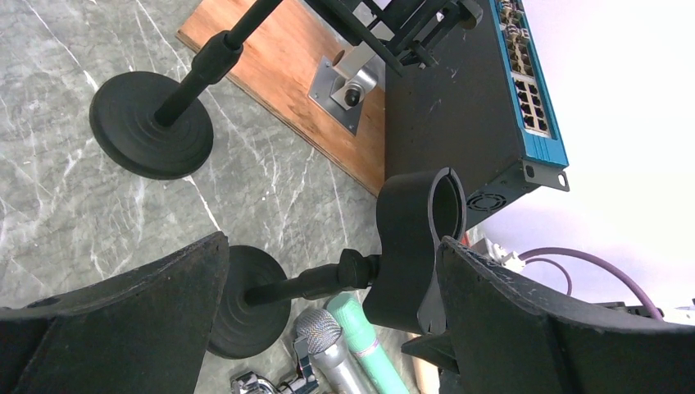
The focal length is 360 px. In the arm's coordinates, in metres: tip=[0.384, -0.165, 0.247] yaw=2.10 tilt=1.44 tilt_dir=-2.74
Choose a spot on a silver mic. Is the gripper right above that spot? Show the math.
Silver mic: pixel (317, 324)
Going straight down, the gripper lands at: (150, 314)
Gap right in the image ≈ 0.151 m
Gap up in the image ≈ 0.007 m (measured parallel to the ground, though from here the point appears below the landing spot)
Image right, in the arm's axes = (cos(yaw), sin(yaw)) = (cos(2.10), sin(2.10)) = (-0.505, 0.863)
Image up, in the arm's axes = (-sin(yaw), cos(yaw)) = (-0.863, -0.505)
Move = gap right * image right + gap up * image up = 0.151 * (-0.505, 0.863) + 0.007 * (-0.863, -0.505) = (-0.082, 0.127) m
Goal = tip + move = (0.384, -0.165) + (-0.082, 0.127) = (0.302, -0.038) m
Distance to move = sqrt((-0.082)^2 + 0.127^2) = 0.151 m
Lined up (within 0.02 m)? 0.151 >= 0.02, so no
